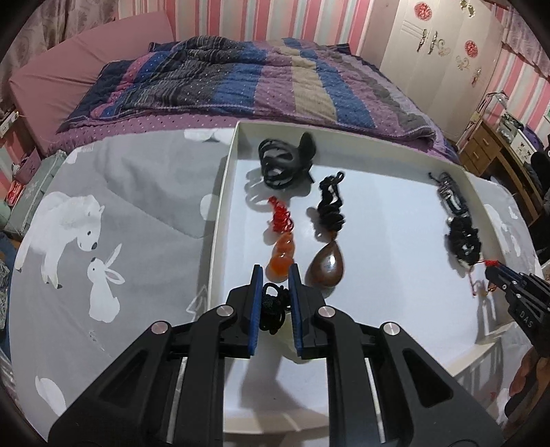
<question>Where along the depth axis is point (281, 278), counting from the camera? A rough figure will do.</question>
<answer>about 147 millimetres</answer>
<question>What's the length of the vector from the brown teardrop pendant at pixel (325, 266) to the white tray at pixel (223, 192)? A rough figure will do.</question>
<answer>about 89 millimetres</answer>
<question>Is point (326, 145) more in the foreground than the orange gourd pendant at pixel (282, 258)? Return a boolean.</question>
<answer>false</answer>
